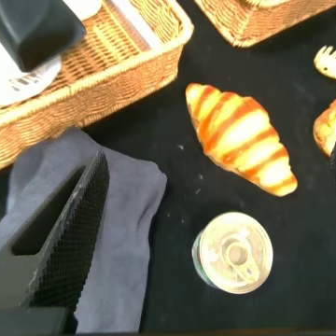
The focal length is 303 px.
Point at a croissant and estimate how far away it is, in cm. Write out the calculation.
Location: (243, 137)
Endpoints: (212, 86), (266, 192)
Apparent span = sqrt((266 - 212)**2 + (192 - 86)**2) = 119 px
Actual span ~ 12.5 cm
Distance from the camera = focal length * actual span / apparent span = 303 * 12.5 / 119 = 31.8 cm
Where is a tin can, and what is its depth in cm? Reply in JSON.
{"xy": [232, 253], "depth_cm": 25.6}
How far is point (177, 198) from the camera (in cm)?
29.6
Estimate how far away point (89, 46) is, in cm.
32.7
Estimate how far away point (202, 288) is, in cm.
27.2
